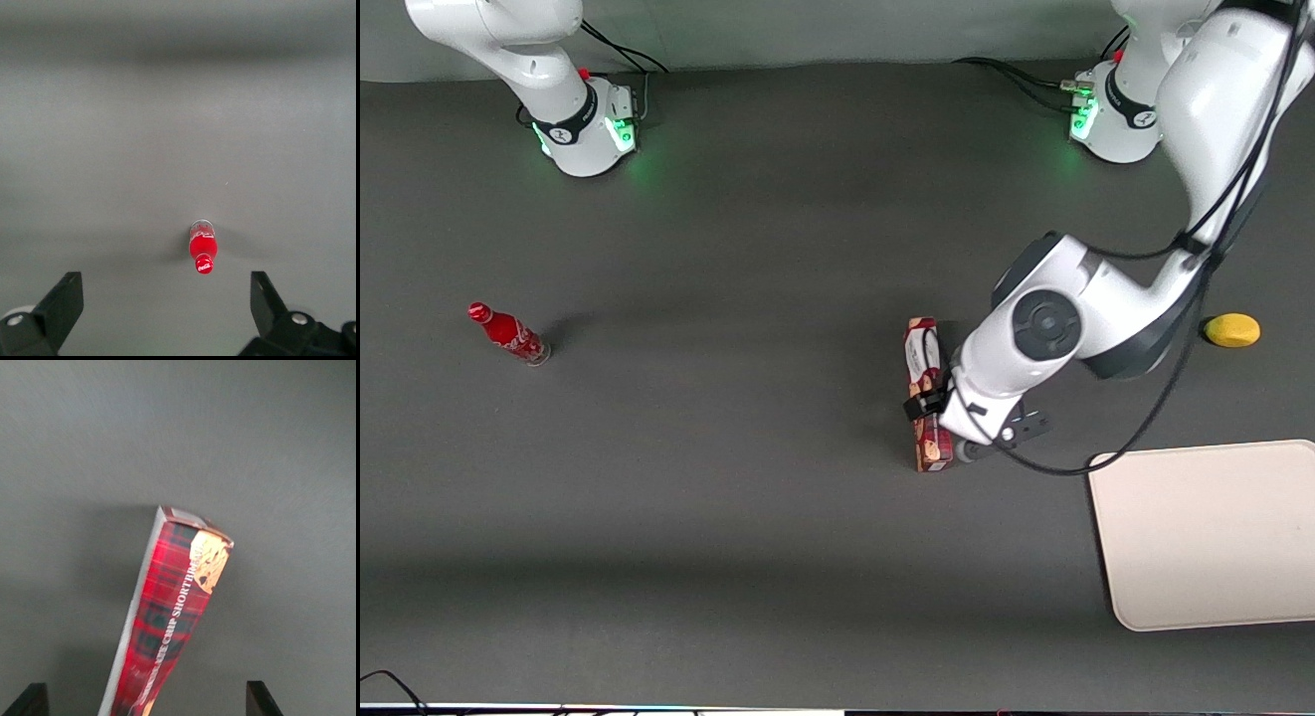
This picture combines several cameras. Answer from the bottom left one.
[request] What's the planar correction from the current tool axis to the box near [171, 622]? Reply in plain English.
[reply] I'd say 1.4 centimeters to the right and 1.9 centimeters up.
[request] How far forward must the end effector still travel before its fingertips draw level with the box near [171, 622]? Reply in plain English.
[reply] Around 3.6 centimeters forward.
